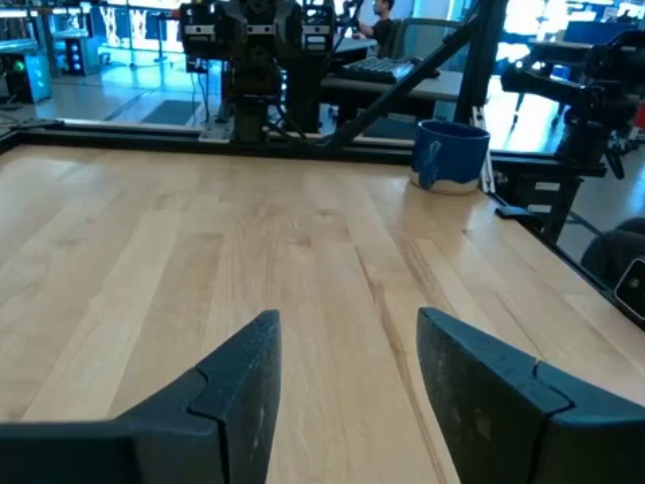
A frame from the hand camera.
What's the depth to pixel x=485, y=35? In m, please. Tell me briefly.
About 0.679 m.
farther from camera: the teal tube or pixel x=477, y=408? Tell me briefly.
I can't find the teal tube in this picture.
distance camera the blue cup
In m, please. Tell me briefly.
Close to 0.607 m.
